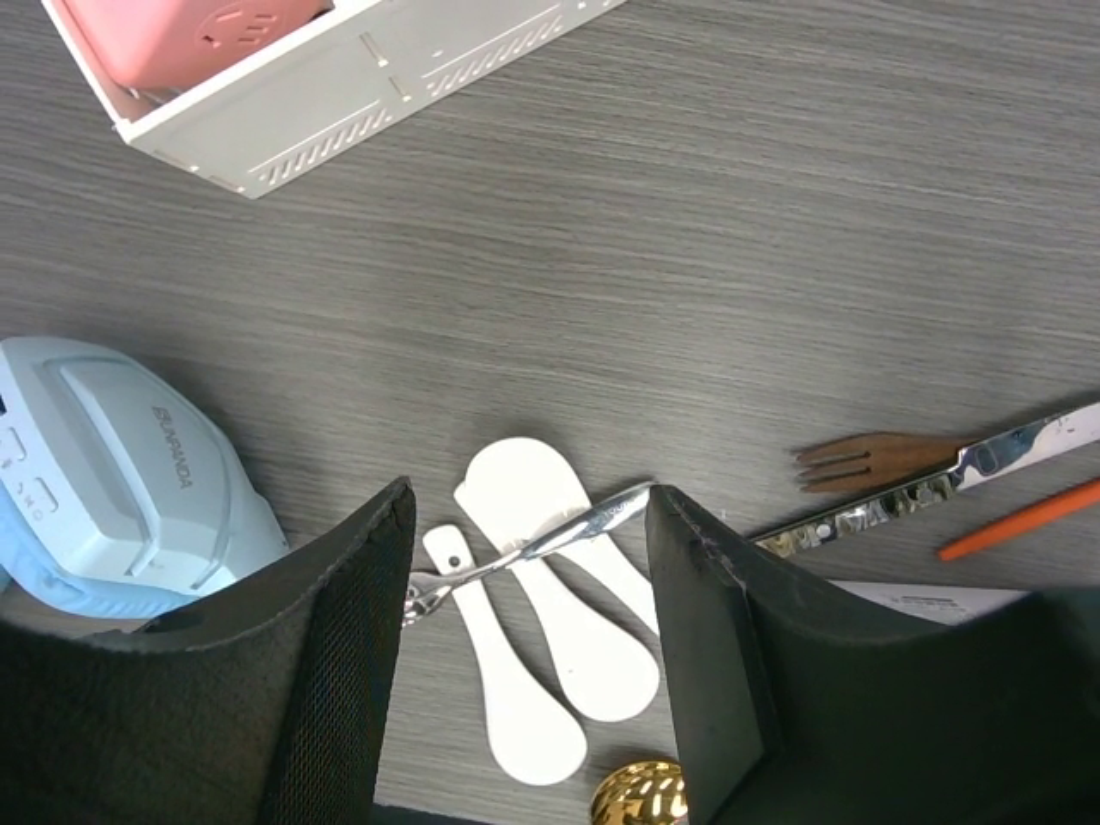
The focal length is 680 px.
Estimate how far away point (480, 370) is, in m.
0.30
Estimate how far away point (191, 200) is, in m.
0.30
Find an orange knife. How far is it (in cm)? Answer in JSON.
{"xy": [987, 533], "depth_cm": 30.1}
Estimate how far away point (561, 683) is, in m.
0.32
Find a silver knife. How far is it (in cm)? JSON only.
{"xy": [1025, 446], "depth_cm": 29.1}
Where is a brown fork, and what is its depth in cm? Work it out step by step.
Pixel: (877, 459)
Edges: (800, 475), (974, 441)
Size in pixels = √((974 - 800)² + (475 - 441)²) = 177 px
True size ≈ 7.8 cm
Distance from the camera = focal length × true size / size in pixels = 680 × 7.8 / 177 = 30.0 cm
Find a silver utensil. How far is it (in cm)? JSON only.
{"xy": [430, 588], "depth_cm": 31.2}
